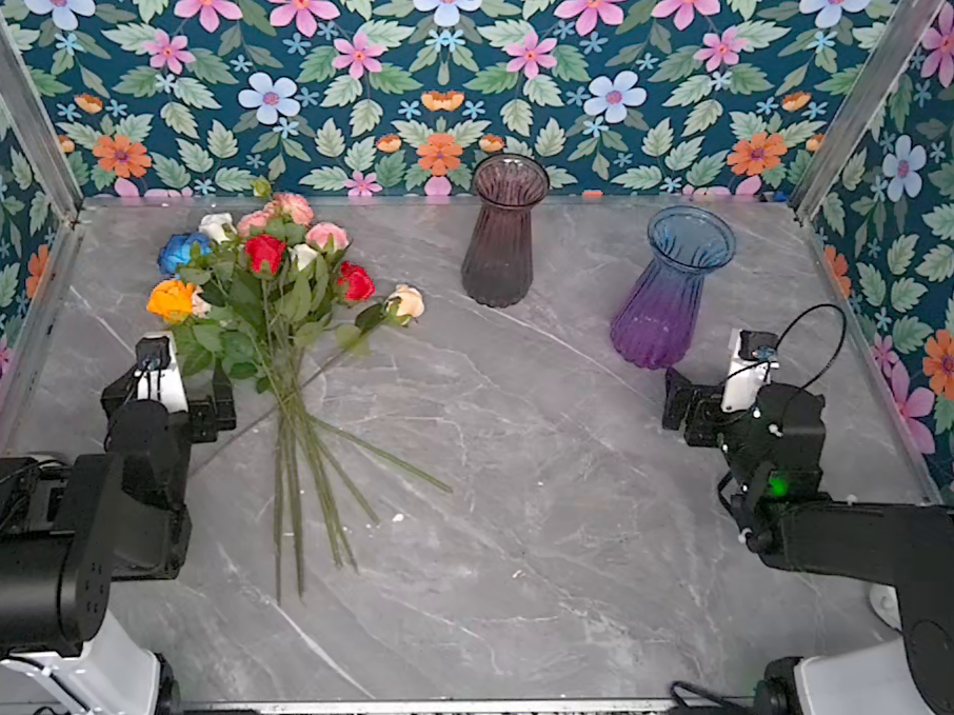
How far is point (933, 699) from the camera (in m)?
0.470
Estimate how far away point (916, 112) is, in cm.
101.7
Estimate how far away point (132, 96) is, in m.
1.108
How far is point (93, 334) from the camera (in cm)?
107.8
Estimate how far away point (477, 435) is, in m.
0.974
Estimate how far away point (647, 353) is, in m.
0.998
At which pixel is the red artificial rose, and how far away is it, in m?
(261, 250), 1.044 m
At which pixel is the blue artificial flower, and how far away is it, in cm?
(175, 256), 103.7 cm
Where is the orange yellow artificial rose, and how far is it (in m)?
(173, 300), 1.049 m
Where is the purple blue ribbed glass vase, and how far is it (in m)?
(655, 324), 0.967 m
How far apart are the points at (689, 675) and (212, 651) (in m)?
0.500
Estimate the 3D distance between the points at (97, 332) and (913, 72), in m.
1.156
